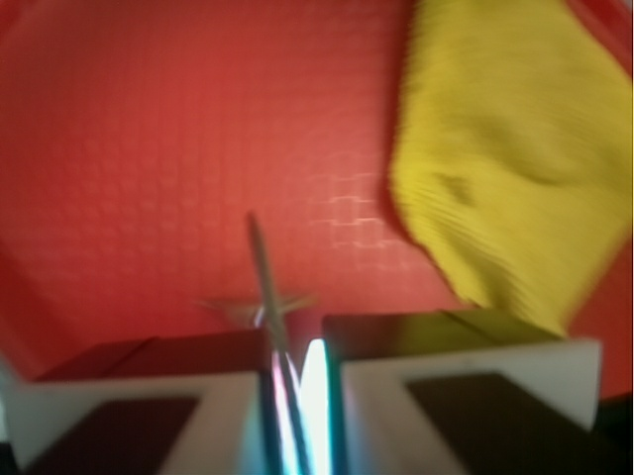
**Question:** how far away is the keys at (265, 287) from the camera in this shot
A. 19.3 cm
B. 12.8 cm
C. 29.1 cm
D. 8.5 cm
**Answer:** B.

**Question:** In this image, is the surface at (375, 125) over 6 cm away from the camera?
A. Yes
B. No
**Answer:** A.

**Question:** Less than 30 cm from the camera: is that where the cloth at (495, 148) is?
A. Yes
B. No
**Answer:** A.

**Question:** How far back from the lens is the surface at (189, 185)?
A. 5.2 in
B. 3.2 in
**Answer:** A.

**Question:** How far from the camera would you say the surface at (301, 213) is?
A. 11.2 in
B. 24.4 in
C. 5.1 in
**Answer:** C.

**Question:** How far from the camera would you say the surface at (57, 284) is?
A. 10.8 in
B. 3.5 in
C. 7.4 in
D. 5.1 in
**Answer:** D.

